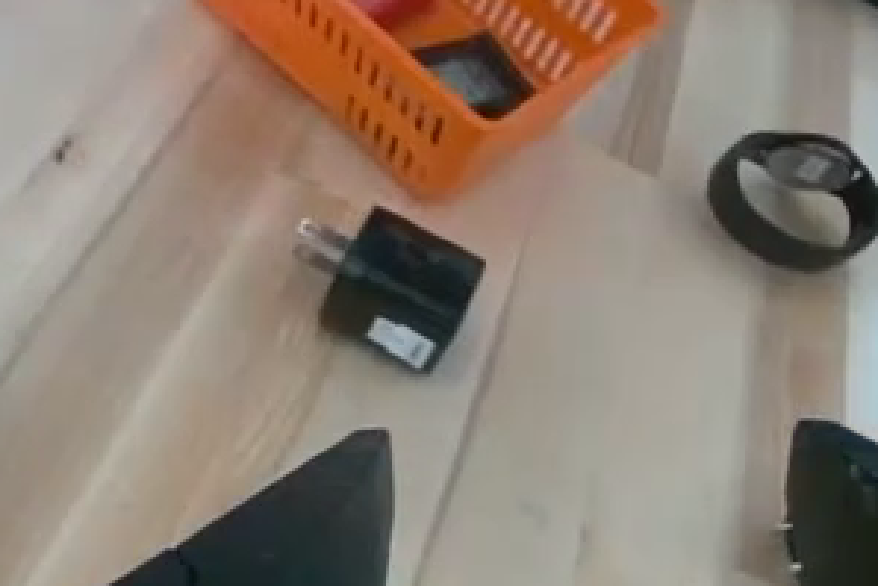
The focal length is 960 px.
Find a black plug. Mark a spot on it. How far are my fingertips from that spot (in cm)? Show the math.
Where the fingertips would meet: at (604, 471), depth: about 11.0 cm
Black plug: at (402, 293), depth: about 27.2 cm
Forward = object depth - fingertip depth = 27.2 - 11.0 = 16.2 cm
Right of the fingertips: about -4.2 cm
Down from the fingertips: about -2.2 cm
Distance = sqrt(forward^2 + right^2 + down^2) = sqrt(16.2^2 + (-4.2)^2 + (-2.2)^2) = 16.9 cm
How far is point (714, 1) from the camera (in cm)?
47.8
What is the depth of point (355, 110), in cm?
32.4
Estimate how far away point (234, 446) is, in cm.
26.1
